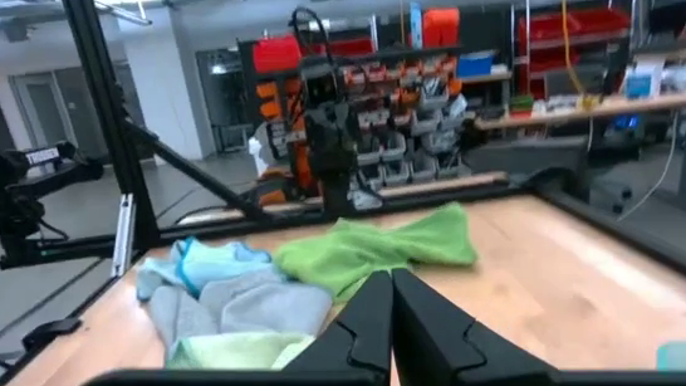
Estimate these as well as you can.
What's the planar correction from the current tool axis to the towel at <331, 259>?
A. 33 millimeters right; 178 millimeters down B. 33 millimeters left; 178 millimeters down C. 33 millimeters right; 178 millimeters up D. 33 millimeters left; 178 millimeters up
B
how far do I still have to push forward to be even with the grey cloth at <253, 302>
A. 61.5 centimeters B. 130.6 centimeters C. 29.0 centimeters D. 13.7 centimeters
C
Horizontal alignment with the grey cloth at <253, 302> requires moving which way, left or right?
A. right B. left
B
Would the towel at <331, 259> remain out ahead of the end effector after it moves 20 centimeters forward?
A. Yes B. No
A
